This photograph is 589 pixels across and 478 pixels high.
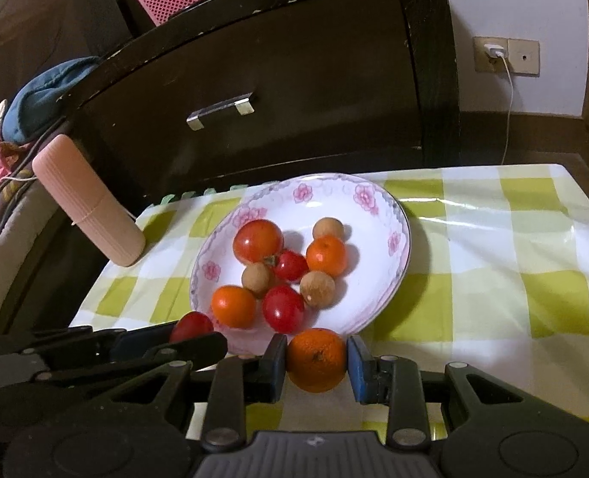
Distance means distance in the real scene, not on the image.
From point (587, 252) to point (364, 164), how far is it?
0.921 feet

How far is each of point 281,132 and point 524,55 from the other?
629 millimetres

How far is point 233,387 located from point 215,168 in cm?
41.0

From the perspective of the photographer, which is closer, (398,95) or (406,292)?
(406,292)

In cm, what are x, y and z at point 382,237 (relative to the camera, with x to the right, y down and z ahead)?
(7.0, -0.2, 24.7)

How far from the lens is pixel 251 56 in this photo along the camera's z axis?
0.314m

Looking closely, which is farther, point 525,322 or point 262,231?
point 262,231

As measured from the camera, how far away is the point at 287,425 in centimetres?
18.7

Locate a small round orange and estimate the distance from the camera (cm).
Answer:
(317,358), 12.5 cm

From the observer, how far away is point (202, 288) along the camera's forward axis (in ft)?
0.867

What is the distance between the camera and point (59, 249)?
41.3 centimetres

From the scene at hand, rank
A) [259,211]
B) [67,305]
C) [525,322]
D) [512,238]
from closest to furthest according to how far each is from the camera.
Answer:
1. [525,322]
2. [512,238]
3. [259,211]
4. [67,305]

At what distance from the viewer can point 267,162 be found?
0.426 meters

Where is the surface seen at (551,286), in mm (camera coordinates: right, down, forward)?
(182, 29, 171)

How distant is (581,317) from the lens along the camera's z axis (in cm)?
14.5

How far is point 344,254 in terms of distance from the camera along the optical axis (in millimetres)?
240

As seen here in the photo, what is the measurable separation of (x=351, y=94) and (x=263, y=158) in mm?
149

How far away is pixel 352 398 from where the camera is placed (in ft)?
0.608
